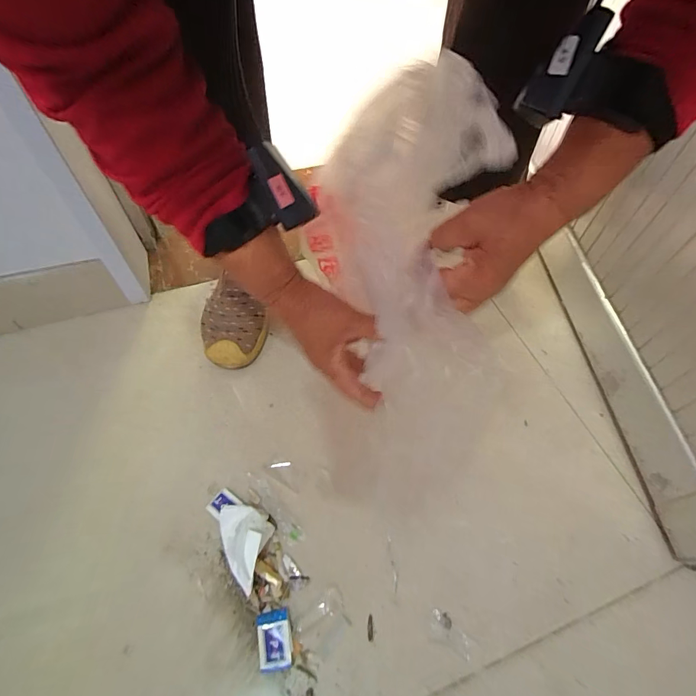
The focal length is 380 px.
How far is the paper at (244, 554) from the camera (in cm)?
40.9
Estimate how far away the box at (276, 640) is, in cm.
37.8
